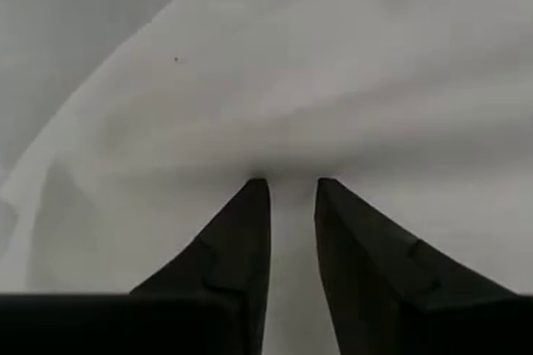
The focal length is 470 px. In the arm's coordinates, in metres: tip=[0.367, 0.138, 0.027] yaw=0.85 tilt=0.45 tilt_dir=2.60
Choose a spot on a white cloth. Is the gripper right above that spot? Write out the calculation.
White cloth: at (290, 161)
Spot straight below the gripper: (292, 195)
Offset right in the picture ≈ -0.001 m
Offset up in the picture ≈ 0.010 m
Picture right, in the arm's axes = (cos(yaw), sin(yaw)) = (cos(0.85), sin(0.85)) = (0.660, 0.751)
Picture up, in the arm's axes = (-sin(yaw), cos(yaw)) = (-0.751, 0.660)
Move = offset right × picture right + offset up × picture up = -0.001 × (0.660, 0.751) + 0.010 × (-0.751, 0.660) = (-0.008, 0.006) m
Target = tip + move = (0.367, 0.138) + (-0.008, 0.006) = (0.359, 0.144) m
Length of the move = √((-0.008)² + 0.006²) = 0.010 m
Lined up (within 0.02 m)? 0.010 < 0.02, so yes
